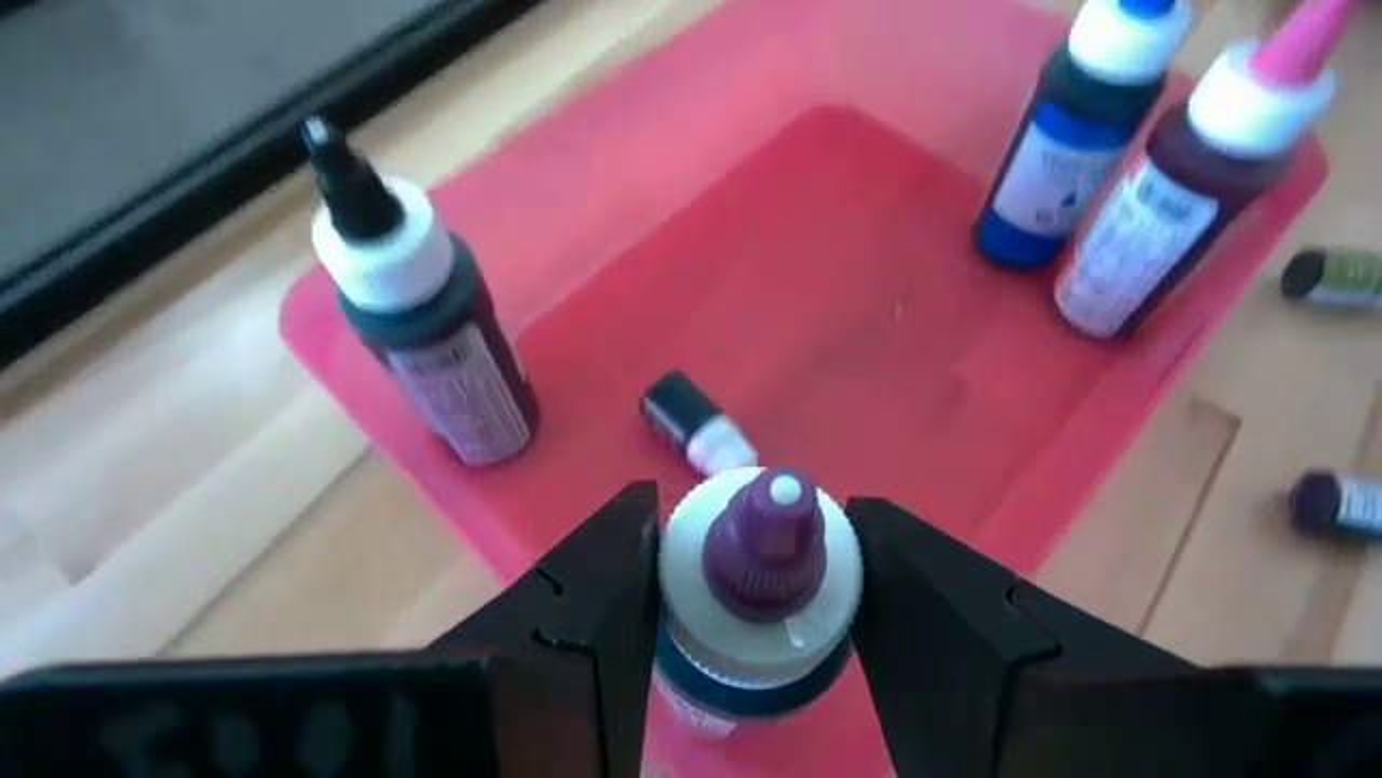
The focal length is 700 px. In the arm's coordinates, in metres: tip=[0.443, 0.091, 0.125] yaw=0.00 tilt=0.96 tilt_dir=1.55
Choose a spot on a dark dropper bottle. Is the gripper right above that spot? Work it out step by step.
Dark dropper bottle: pixel (754, 567)
Going straight down, the gripper lands at: (720, 686)
Gap right in the picture ≈ -0.003 m
Gap up in the picture ≈ -0.016 m, after correcting for the viewing angle (in raw pixels, the point is above the landing spot)
Picture right, in the arm's axes = (cos(yaw), sin(yaw)) = (cos(0.00), sin(0.00)) = (1.000, 0.000)
Picture up, in the arm's axes = (-sin(yaw), cos(yaw)) = (0.000, 1.000)
Move = gap right × picture right + gap up × picture up = -0.003 × (1.000, 0.000) + (-0.016) × (0.000, 1.000) = (-0.003, -0.016) m
New position = tip + move = (0.443, 0.091) + (-0.003, -0.016) = (0.440, 0.075) m
Length of the move = √((-0.003)² + (-0.016)²) = 0.016 m
Lined up (within 0.02 m)? 0.016 < 0.02, so yes
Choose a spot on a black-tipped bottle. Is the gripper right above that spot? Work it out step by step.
Black-tipped bottle: pixel (428, 325)
Going straight down, the gripper lands at: (720, 686)
Gap right in the picture ≈ -0.074 m
Gap up in the picture ≈ 0.064 m
Picture right, in the arm's axes = (cos(yaw), sin(yaw)) = (cos(0.00), sin(0.00)) = (1.000, 0.000)
Picture up, in the arm's axes = (-sin(yaw), cos(yaw)) = (0.000, 1.000)
Move = gap right × picture right + gap up × picture up = -0.074 × (1.000, 0.000) + 0.064 × (0.000, 1.000) = (-0.074, 0.064) m
New position = tip + move = (0.443, 0.091) + (-0.074, 0.064) = (0.369, 0.155) m
Length of the move = √((-0.074)² + 0.064²) = 0.098 m
Lined up (within 0.02 m)? 0.098 ≥ 0.02, so no
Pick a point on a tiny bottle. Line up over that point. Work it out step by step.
Tiny bottle: pixel (702, 424)
Going straight down, the gripper lands at: (720, 686)
Gap right in the picture ≈ -0.005 m
Gap up in the picture ≈ 0.074 m
Picture right, in the arm's axes = (cos(yaw), sin(yaw)) = (cos(0.00), sin(0.00)) = (1.000, 0.000)
Picture up, in the arm's axes = (-sin(yaw), cos(yaw)) = (0.000, 1.000)
Move = gap right × picture right + gap up × picture up = -0.005 × (1.000, 0.000) + 0.074 × (0.000, 1.000) = (-0.005, 0.074) m
New position = tip + move = (0.443, 0.091) + (-0.005, 0.074) = (0.438, 0.165) m
Length of the move = √((-0.005)² + 0.074²) = 0.074 m
Lined up to begin with (within 0.02 m)? 0.074 ≥ 0.02, so no
